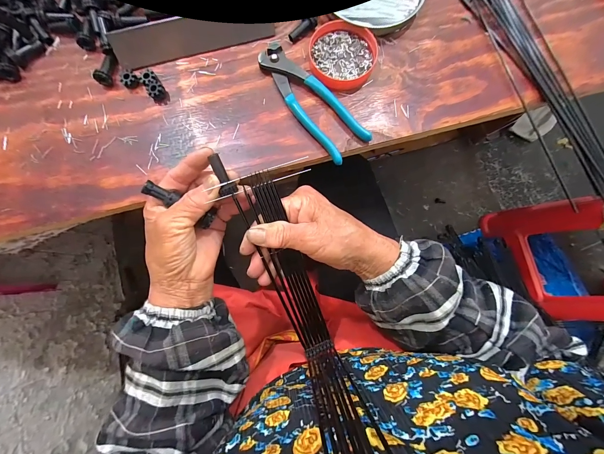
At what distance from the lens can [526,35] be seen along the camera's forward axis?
34.0 cm

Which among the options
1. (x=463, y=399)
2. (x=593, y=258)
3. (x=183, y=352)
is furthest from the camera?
(x=593, y=258)

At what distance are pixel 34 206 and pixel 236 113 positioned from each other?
243 millimetres

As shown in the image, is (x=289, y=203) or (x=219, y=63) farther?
(x=219, y=63)

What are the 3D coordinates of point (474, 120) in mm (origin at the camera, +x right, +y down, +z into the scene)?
(208, -128, 324)

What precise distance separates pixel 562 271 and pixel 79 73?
150.4 cm

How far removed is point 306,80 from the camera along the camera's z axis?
31.4cm

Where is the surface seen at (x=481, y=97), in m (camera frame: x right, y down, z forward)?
(0.220, -0.158, 0.328)

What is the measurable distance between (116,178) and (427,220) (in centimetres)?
106.5

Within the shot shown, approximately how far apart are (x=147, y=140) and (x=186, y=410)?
285 mm

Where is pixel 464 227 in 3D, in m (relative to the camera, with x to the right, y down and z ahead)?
(0.656, 0.002, 1.084)

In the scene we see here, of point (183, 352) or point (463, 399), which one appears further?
point (183, 352)

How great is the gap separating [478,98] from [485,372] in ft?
1.00

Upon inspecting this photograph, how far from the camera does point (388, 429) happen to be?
0.577 feet

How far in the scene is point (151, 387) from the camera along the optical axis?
0.23 m

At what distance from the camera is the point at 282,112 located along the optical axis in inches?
12.57

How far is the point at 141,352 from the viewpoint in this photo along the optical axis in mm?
224

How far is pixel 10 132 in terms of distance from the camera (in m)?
0.31

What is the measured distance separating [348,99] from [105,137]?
0.943 feet

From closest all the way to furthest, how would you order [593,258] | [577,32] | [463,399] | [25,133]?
[463,399] → [25,133] → [577,32] → [593,258]

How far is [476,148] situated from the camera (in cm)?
111.6

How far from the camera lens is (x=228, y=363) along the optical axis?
261 millimetres
